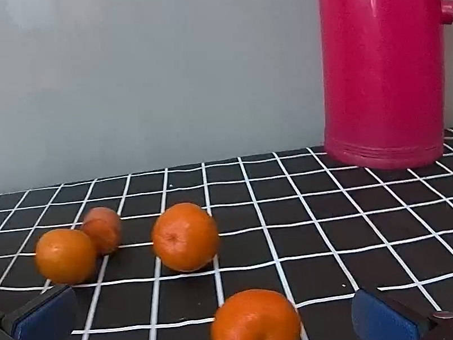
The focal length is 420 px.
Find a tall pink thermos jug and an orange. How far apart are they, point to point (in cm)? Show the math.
Tall pink thermos jug: pixel (383, 8), depth ≈ 33.9 cm
Orange: pixel (255, 331), depth ≈ 17.2 cm
Difference across the image ≈ 26.3 cm
Depth difference = 33.9 − 17.2 = 16.7 cm
Distance = √(difference across the image² + depth difference²) = √(26.3² + 16.7²) = 31.2 cm
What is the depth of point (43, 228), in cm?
34.8
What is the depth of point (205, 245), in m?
0.26
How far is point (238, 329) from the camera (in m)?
0.17
